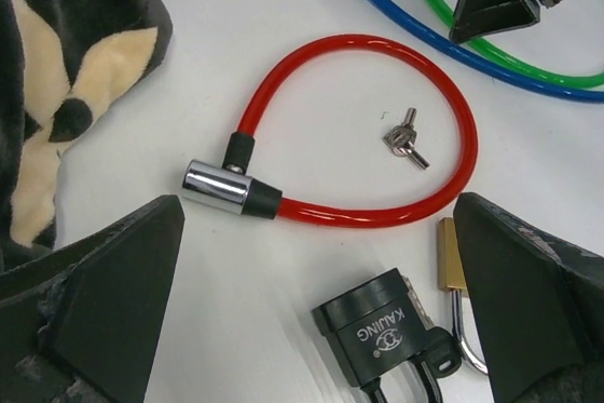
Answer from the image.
I need to move sideways to line up with the silver ferrule at 218,187, and the move is 6.3 cm left.
Along the tool axis, the silver ferrule at 218,187 sits beyond the tool tip by 8.0 cm.
